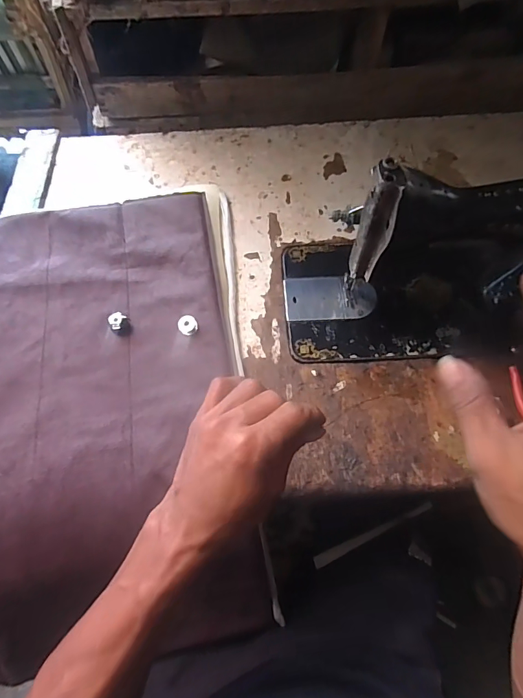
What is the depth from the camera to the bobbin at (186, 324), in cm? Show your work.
Edge pixels: (177, 325), (198, 325)
Actual size parallel to the image plane ≈ 2.6 cm
Size in pixels = 198 − 177 = 21 px
Focal length ≈ 410 px
Distance = focal length × actual size ÷ size in pixels = 410 × 2.6 ÷ 21 = 50.8 cm
